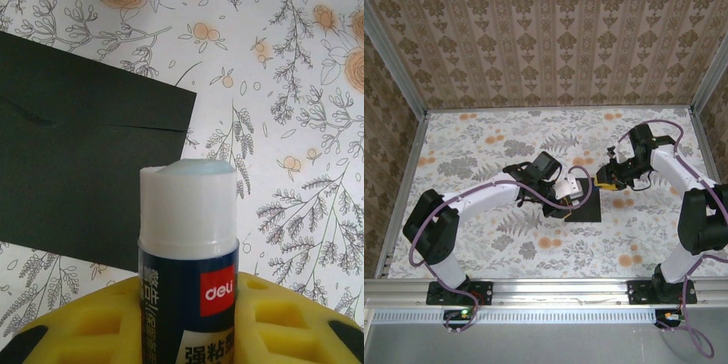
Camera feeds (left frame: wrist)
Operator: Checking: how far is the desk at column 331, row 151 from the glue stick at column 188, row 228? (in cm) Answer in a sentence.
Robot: Measured point to point, the desk at column 331, row 151 and the glue stick at column 188, row 228 are 19.5 centimeters apart.
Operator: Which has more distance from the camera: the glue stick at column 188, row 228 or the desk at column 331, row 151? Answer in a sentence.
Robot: Looking at the desk at column 331, row 151 and the glue stick at column 188, row 228, the one further back is the desk.
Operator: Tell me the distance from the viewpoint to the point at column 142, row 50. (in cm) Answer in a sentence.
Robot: In camera coordinates, the point at column 142, row 50 has a depth of 20.4 centimeters.
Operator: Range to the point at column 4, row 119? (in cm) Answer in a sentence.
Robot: The estimated depth of the point at column 4, row 119 from the camera is 17.8 centimeters.
